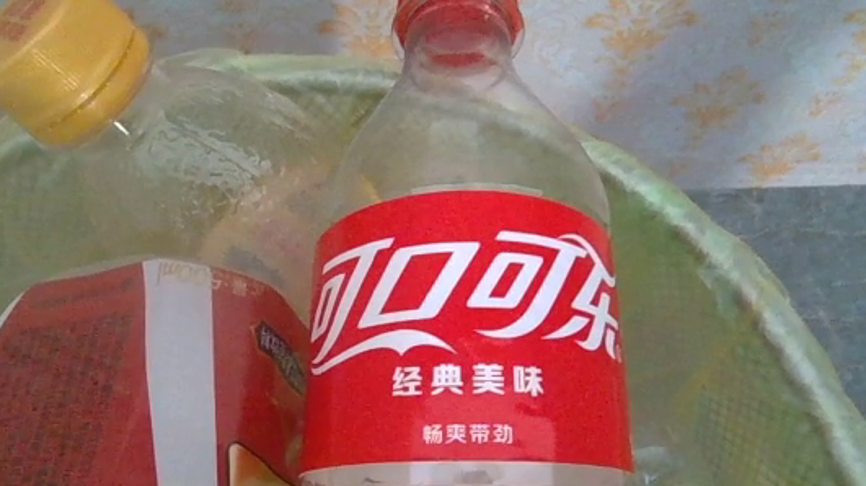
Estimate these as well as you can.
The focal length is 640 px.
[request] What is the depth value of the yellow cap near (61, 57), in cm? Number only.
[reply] 11.3
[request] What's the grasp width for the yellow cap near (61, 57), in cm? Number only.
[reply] 3.0
